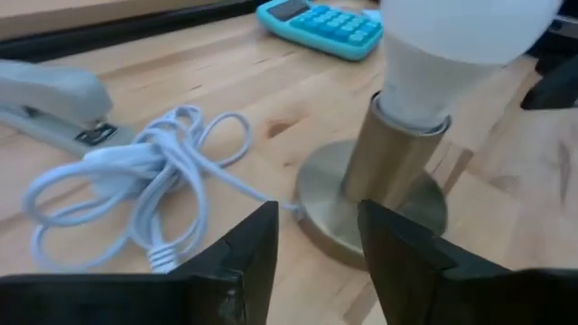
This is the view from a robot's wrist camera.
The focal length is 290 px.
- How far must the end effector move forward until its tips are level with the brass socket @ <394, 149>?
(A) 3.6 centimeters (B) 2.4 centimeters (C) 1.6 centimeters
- (A)
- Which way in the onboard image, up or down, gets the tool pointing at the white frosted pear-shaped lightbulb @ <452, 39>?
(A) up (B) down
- (A)
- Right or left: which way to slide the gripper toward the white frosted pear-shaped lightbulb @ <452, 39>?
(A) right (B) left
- (A)
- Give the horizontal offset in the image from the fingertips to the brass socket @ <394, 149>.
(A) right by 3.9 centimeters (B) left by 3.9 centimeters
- (A)
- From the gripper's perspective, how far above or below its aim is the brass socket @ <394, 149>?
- Up by 1.5 centimeters.
